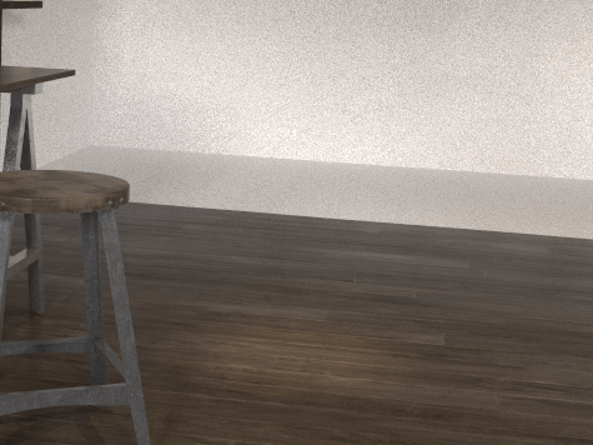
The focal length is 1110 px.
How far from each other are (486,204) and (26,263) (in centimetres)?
267

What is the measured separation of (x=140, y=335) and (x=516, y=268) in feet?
4.97

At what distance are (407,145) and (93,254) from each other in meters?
3.84

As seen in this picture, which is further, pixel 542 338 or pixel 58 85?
pixel 58 85

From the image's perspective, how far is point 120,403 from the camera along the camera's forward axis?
6.88ft

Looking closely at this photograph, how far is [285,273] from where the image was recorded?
3607 mm

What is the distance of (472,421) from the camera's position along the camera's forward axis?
8.08ft

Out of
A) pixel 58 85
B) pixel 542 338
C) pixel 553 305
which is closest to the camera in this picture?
pixel 542 338

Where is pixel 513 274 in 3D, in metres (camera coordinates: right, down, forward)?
(0.72, 0.17, 3.78)

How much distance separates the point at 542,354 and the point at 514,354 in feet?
0.24

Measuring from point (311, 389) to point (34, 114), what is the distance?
10.0 ft

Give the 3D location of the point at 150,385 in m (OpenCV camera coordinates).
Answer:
(-0.33, 0.37, 2.54)

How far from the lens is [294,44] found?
5931 millimetres

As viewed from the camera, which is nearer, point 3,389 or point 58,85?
point 3,389

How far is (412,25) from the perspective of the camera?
584 cm

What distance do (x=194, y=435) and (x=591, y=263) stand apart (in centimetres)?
213

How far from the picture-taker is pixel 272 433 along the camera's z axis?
2323mm

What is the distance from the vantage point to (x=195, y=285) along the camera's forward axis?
3397 mm

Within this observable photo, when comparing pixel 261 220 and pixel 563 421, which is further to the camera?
pixel 261 220

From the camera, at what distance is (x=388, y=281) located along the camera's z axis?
358 centimetres

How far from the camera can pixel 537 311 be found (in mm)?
3341

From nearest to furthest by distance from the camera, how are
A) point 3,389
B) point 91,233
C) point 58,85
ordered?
point 91,233 → point 3,389 → point 58,85

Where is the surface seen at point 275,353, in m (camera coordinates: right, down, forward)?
(-0.06, 0.33, 2.83)
